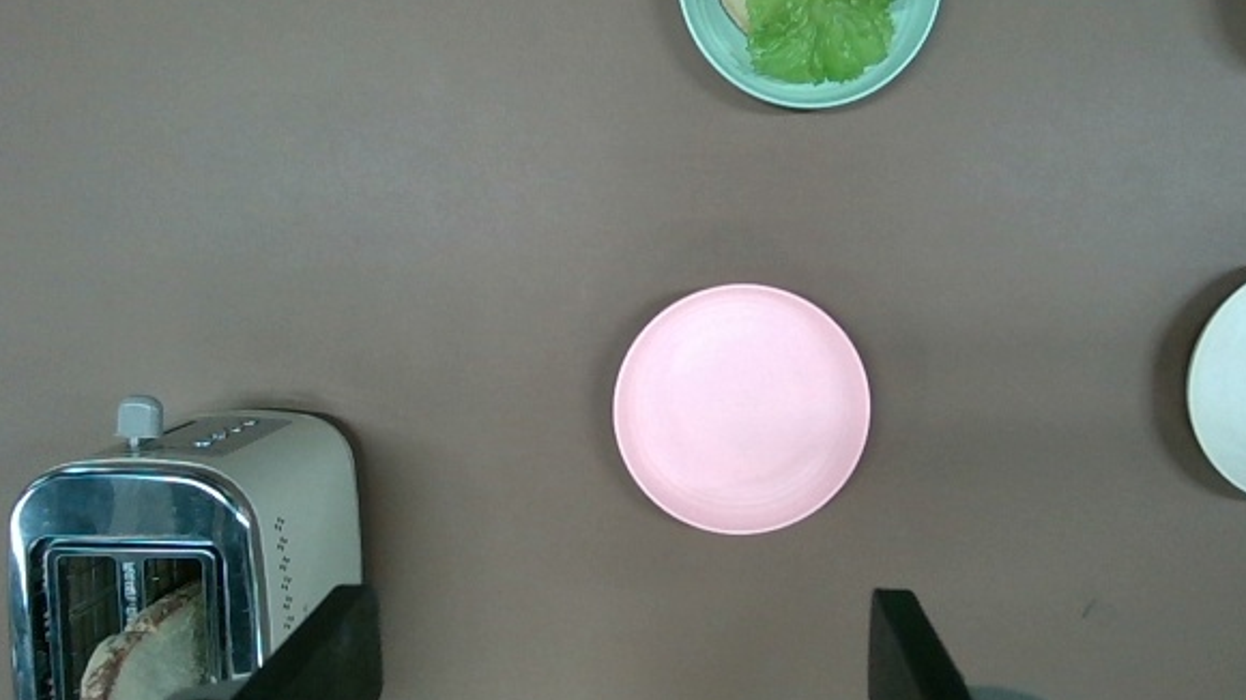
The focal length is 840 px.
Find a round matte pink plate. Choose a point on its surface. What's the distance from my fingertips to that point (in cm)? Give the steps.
Where the fingertips would meet: pixel (624, 639), depth ≈ 16.4 cm
Round matte pink plate: pixel (740, 400), depth ≈ 66.9 cm
Ahead = object depth - fingertip depth = 66.9 - 16.4 = 50.5 cm
Right of the fingertips ≈ 6.1 cm
Down from the fingertips ≈ -0.2 cm
Distance = √(ahead² + right² + down²) = √(50.5² + 6.1² + (-0.2)²) = 50.9 cm
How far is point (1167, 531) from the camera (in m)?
0.688
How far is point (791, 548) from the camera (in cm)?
68.7
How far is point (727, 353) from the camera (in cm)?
66.5
